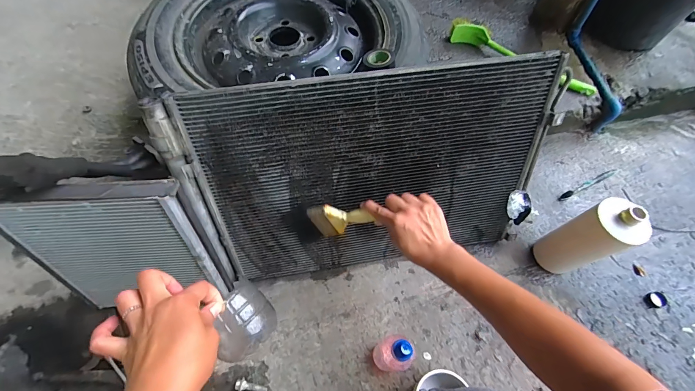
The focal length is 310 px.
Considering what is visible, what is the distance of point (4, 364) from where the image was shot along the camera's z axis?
0.557m

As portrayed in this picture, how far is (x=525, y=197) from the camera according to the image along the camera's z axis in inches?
23.20

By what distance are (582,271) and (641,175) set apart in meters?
0.319

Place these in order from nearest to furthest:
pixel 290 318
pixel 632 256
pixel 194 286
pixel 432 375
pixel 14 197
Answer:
pixel 194 286
pixel 14 197
pixel 432 375
pixel 290 318
pixel 632 256

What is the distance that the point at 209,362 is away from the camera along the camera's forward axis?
25.9cm

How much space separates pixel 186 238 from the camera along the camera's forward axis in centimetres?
45.0

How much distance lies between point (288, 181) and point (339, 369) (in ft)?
1.137

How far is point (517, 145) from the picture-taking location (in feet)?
1.732

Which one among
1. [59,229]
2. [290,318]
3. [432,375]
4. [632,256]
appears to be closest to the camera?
[59,229]

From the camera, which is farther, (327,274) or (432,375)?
(327,274)

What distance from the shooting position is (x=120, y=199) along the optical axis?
398 millimetres

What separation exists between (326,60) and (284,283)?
436 mm

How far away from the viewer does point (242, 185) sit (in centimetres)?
49.2

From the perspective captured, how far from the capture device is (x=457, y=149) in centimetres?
51.5

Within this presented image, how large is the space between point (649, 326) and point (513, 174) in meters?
0.402

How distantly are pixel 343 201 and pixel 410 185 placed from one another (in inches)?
4.65

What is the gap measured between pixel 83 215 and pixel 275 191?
0.252m

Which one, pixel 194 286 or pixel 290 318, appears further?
pixel 290 318

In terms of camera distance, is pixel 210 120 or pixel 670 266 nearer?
pixel 210 120

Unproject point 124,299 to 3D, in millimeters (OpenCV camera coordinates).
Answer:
(-201, 93, 282)

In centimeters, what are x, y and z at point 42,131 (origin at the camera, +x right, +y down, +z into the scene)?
(-66.0, -13.8, 67.9)

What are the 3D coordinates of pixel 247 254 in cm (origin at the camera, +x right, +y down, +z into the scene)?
(-18.5, 10.8, 58.2)

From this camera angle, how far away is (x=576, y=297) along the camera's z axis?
628 millimetres
